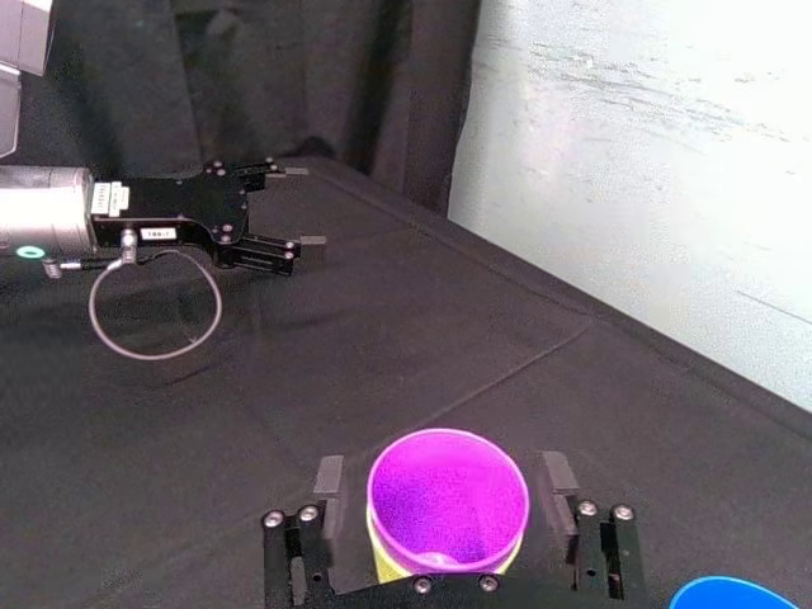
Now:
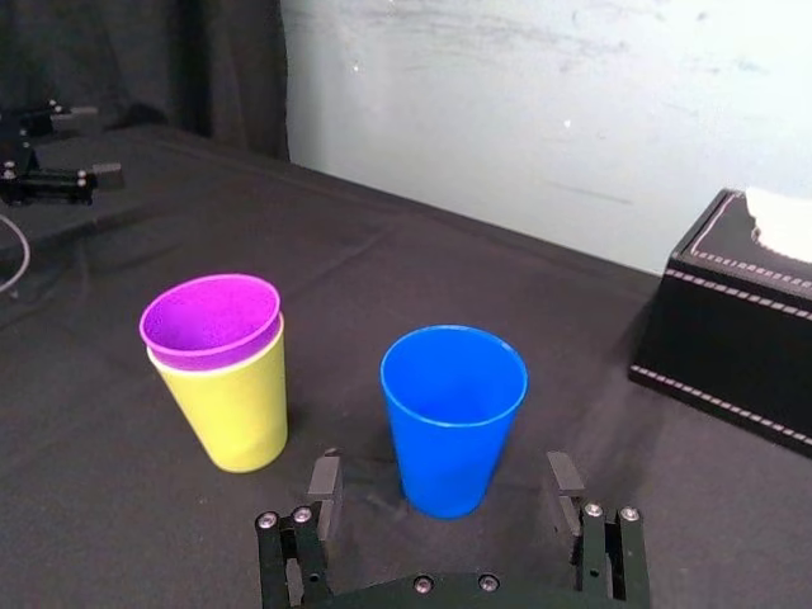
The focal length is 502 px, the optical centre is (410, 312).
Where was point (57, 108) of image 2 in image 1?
[272, 166]
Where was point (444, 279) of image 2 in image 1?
[643, 418]
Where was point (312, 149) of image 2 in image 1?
[464, 197]
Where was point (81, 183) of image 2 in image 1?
[288, 255]
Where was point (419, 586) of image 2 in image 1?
on the gripper
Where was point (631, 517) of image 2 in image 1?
on the gripper
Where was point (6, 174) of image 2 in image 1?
[224, 239]
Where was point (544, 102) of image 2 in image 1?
[754, 203]
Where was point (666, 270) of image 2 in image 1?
out of view
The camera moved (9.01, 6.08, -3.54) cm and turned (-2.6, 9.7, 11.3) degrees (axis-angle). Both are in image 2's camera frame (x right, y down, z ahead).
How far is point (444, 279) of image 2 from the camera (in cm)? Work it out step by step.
Match in image 1: (643, 418)
Lens distortion: small
Corrected for the turn = (643, 418) rotated by (2.6, -9.7, -11.3) degrees = (558, 352)
Disparity in x = 558 − 444 = 114 px
Pixels from centre = 558 − 410 = 148 px
Depth = (focal length × move right − pixels from centre × move ahead) ÷ disparity = (502 × 9.01 − 148 × (-3.54)) ÷ 114 = (4523.02 − (-523.92)) ÷ 114 = 5046.94 ÷ 114 = 44.3 cm
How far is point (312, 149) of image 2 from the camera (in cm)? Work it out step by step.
Match in image 1: (464, 197)
Lens distortion: small
Corrected for the turn = (464, 197) rotated by (2.6, -9.7, -11.3) degrees = (353, 173)
Disparity in x = 353 − 312 = 41 px
Pixels from centre = 353 − 410 = -57 px
Depth = (focal length × move right − pixels from centre × move ahead) ÷ disparity = (502 × 9.01 − (-57) × (-3.54)) ÷ 41 = (4523.02 − 201.78) ÷ 41 = 4321.24 ÷ 41 = 105.4 cm
